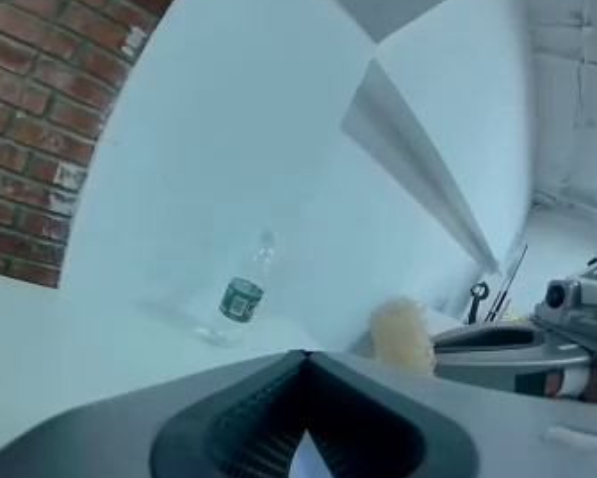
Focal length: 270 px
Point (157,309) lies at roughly 47 cm from the camera.
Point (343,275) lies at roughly 118 cm from the camera.
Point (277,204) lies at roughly 56 cm from the camera.
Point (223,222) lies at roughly 50 cm from the camera.
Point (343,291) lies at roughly 124 cm from the camera.
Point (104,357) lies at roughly 31 cm from the camera.
